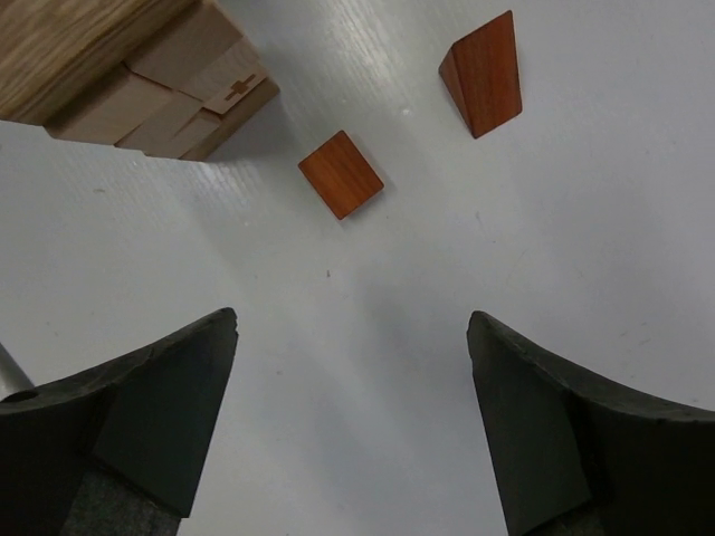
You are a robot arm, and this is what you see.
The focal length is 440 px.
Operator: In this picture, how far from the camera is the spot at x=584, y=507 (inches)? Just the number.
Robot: 3
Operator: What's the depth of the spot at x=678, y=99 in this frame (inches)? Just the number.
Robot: 9
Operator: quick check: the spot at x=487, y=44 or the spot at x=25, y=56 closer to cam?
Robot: spot at x=25, y=56
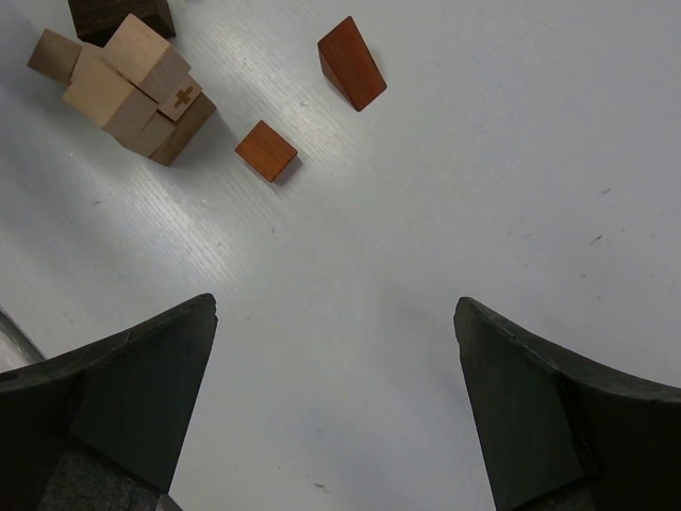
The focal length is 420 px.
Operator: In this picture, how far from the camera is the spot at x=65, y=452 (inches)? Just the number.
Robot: 3
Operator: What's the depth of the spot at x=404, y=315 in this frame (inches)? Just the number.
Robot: 12
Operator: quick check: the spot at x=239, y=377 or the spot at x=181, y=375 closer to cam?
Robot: spot at x=181, y=375
